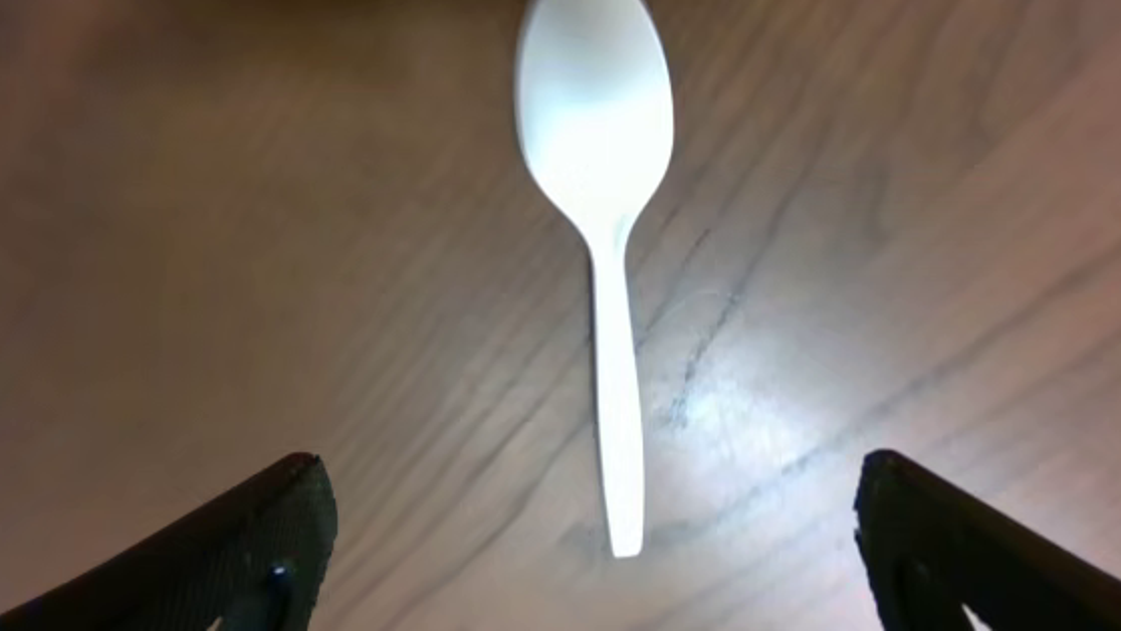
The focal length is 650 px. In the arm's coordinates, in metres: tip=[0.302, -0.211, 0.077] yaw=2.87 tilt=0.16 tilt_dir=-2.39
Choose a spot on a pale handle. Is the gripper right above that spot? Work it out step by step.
Pale handle: pixel (613, 328)
Where the gripper would land: (557, 303)
Error right in the image ≈ 0.015 m
Error up in the image ≈ -0.007 m
Image right, in the arm's axes = (cos(yaw), sin(yaw)) = (cos(2.87), sin(2.87)) = (-0.963, 0.268)
Image up, in the arm's axes = (-sin(yaw), cos(yaw)) = (-0.268, -0.963)
Move = error right * image right + error up * image up = 0.015 * (-0.963, 0.268) + (-0.007) * (-0.268, -0.963) = (-0.013, 0.011) m
New position = tip + move = (0.302, -0.211) + (-0.013, 0.011) = (0.289, -0.200) m
Distance to move = sqrt((-0.013)^2 + 0.011^2) = 0.017 m
Lined up (within 0.02 m)? 0.017 < 0.02, so yes
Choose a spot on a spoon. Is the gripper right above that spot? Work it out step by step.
Spoon: pixel (595, 99)
Where the gripper would land: (557, 303)
Error right in the image ≈ 0.010 m
Error up in the image ≈ 0.054 m
Image right, in the arm's axes = (cos(yaw), sin(yaw)) = (cos(2.87), sin(2.87)) = (-0.963, 0.268)
Image up, in the arm's axes = (-sin(yaw), cos(yaw)) = (-0.268, -0.963)
Move = error right * image right + error up * image up = 0.010 * (-0.963, 0.268) + 0.054 * (-0.268, -0.963) = (-0.024, -0.049) m
New position = tip + move = (0.302, -0.211) + (-0.024, -0.049) = (0.278, -0.260) m
Distance to move = sqrt((-0.024)^2 + (-0.049)^2) = 0.055 m
Lined up (within 0.02 m)? 0.055 >= 0.02, so no
